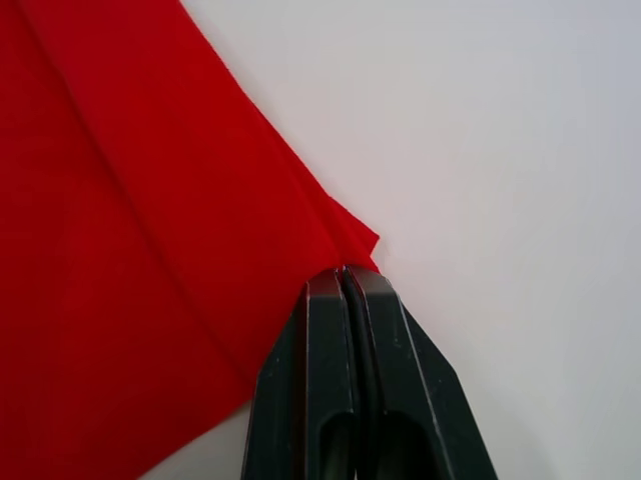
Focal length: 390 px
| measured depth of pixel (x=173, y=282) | 10 cm |
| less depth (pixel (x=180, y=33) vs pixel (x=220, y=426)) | pixel (x=220, y=426) |
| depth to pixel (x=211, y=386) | 9 cm |
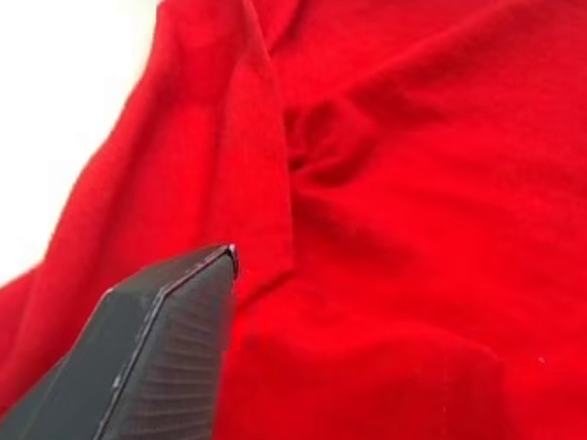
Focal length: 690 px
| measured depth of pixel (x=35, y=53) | 25 cm |
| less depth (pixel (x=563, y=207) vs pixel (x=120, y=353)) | pixel (x=120, y=353) |
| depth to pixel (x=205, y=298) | 9 cm |
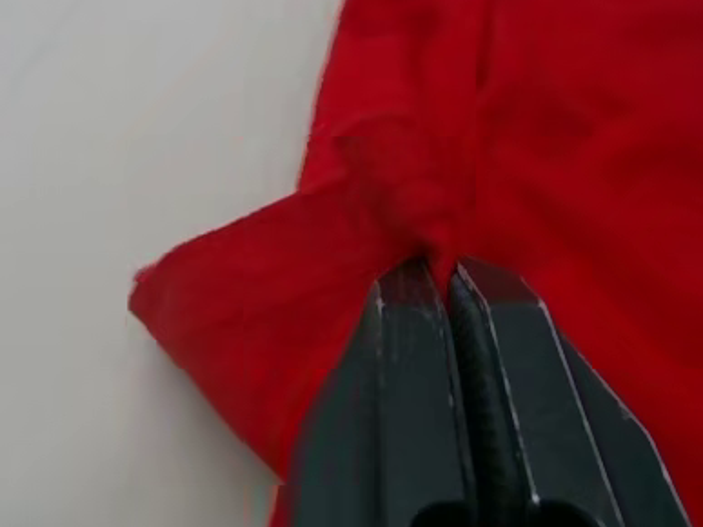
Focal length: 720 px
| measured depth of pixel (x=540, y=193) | 15 cm |
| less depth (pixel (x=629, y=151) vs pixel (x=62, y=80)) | pixel (x=629, y=151) |
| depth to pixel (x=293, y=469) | 6 cm |
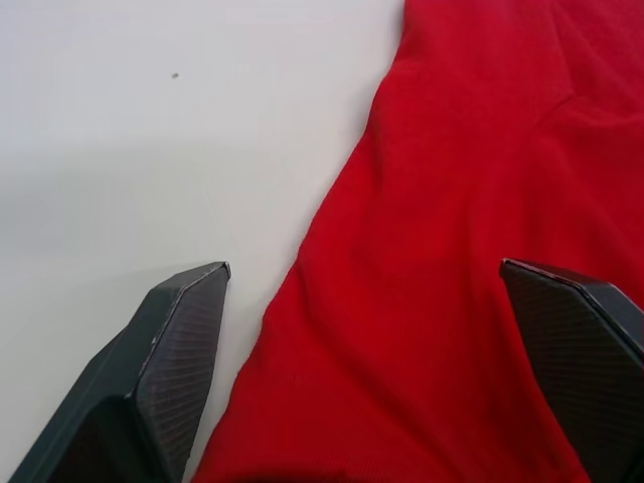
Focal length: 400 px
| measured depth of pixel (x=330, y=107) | 14 cm |
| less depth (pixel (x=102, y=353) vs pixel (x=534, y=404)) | pixel (x=102, y=353) |
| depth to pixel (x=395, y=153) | 12 cm |
